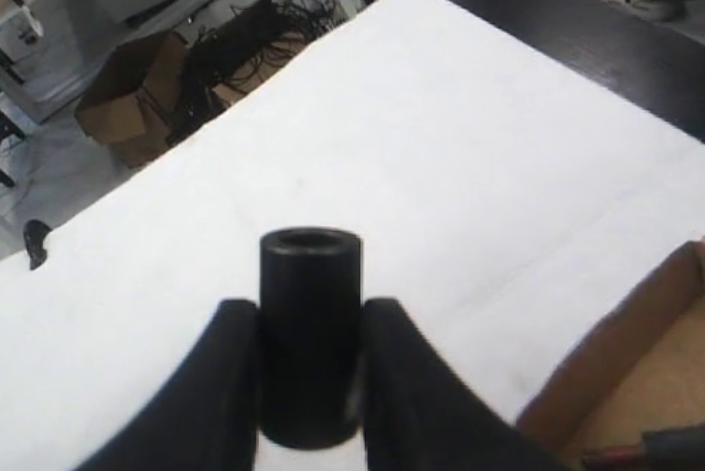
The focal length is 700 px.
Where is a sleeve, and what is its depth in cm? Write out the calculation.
Position in the image: (311, 274)
Endpoints: (311, 228), (311, 450)
Span in pixels = 450 - 228 = 222 px
Real span ≈ 3.5 cm
Distance = focal length · real span / span in pixels = 700 · 3.5 / 222 = 11.0 cm
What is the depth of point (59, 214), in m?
2.342
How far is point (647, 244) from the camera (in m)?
0.433
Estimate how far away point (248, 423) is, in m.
0.098
